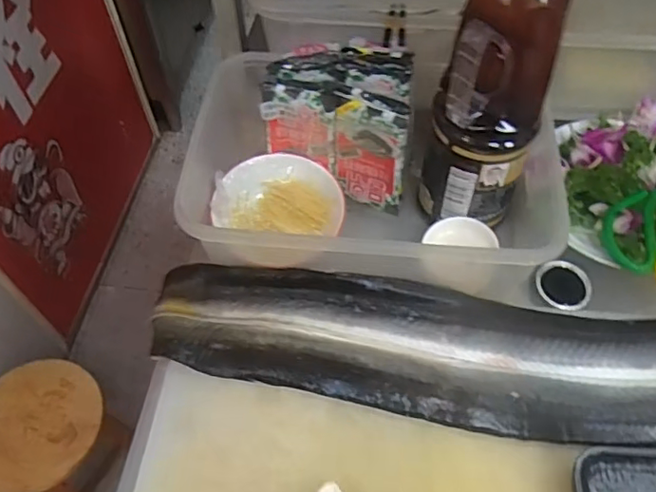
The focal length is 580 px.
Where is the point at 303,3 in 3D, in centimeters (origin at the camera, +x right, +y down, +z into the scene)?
(-2.5, -25.2, 60.5)

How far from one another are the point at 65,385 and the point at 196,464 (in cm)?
75.7

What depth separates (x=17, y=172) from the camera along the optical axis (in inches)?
44.41

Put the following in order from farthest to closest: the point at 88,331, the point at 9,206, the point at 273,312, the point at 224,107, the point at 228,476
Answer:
the point at 88,331 > the point at 9,206 > the point at 224,107 > the point at 273,312 > the point at 228,476

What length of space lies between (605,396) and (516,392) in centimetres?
7.6

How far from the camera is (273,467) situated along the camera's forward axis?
481 millimetres

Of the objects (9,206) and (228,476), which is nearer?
(228,476)

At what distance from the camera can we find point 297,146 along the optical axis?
60.2cm

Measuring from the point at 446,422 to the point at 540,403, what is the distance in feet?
0.270

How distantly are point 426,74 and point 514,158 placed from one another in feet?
0.566

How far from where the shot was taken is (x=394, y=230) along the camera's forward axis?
0.629 metres

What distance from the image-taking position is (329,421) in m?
0.502

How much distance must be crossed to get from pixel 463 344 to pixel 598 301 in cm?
15.9

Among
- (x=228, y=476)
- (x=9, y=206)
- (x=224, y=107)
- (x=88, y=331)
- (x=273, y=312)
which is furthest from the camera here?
(x=88, y=331)

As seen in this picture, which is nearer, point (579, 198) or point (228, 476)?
point (228, 476)

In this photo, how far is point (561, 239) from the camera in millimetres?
503

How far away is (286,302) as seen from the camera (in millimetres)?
552

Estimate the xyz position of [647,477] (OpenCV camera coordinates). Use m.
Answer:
(0.256, 0.185, 0.456)

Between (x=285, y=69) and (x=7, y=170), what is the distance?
0.760m

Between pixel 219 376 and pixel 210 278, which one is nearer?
pixel 219 376

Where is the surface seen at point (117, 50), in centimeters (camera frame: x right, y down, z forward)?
(-51.1, -47.4, 143.3)

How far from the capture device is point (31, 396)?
108.4 centimetres

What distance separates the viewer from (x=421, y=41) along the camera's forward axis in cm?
63.2
